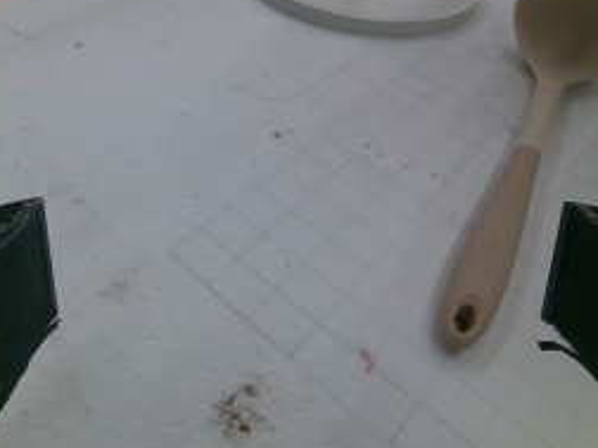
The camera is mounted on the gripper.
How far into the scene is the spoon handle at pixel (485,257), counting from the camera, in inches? 9.0 in
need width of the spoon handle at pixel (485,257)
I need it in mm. 21 mm
